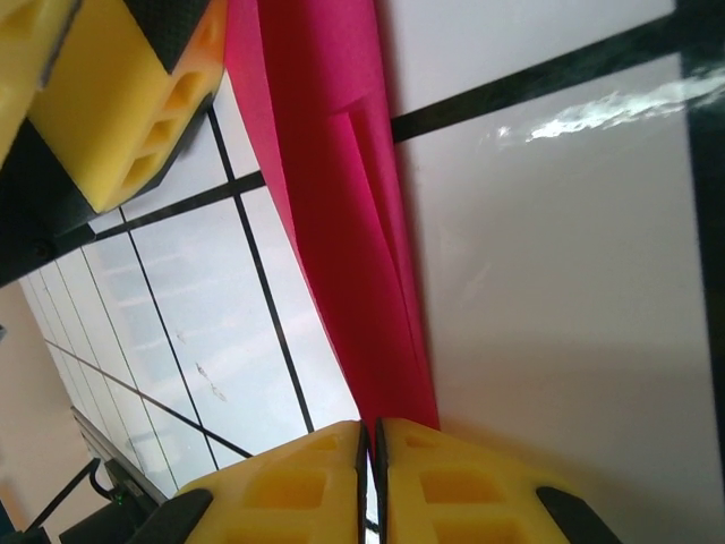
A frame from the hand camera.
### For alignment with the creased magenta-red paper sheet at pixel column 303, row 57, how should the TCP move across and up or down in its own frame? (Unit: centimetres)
Left: 1.2 cm / up: 7.2 cm.

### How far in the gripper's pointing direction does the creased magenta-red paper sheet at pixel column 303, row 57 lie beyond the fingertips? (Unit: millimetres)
Roughly 18 mm.

